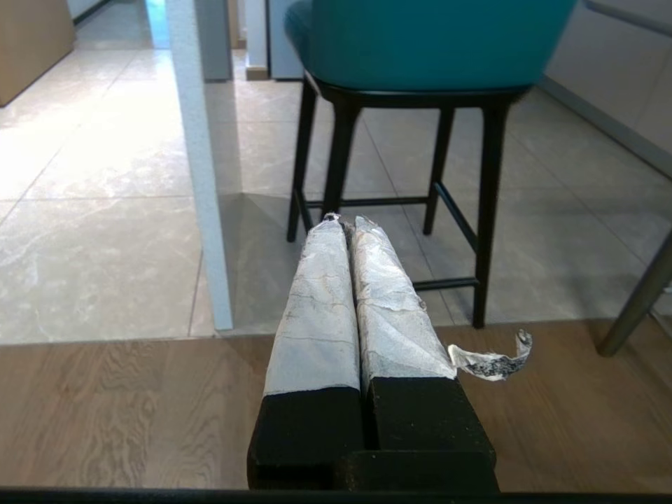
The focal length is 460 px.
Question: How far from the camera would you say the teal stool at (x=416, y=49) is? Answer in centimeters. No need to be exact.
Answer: 63 cm

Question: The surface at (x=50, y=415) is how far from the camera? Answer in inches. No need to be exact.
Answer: 32 in

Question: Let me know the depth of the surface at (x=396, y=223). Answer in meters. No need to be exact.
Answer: 1.37 m

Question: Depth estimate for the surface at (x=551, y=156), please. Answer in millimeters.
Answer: 1781 mm

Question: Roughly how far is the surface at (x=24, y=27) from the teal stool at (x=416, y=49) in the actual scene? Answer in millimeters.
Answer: 2346 mm

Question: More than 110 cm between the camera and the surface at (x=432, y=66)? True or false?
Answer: false

